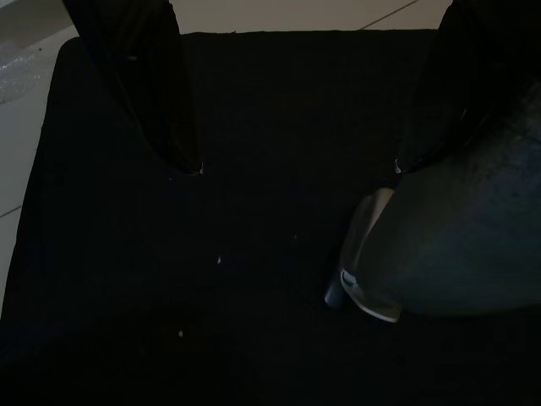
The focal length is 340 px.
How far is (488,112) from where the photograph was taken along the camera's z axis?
0.07 meters

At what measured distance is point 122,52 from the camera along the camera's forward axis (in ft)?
0.20

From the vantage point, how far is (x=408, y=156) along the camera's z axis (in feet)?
0.33

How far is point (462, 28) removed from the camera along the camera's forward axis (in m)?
0.07

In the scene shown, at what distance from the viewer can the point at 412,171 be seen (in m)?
0.10

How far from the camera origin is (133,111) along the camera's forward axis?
2.90 inches

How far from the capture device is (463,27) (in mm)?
70
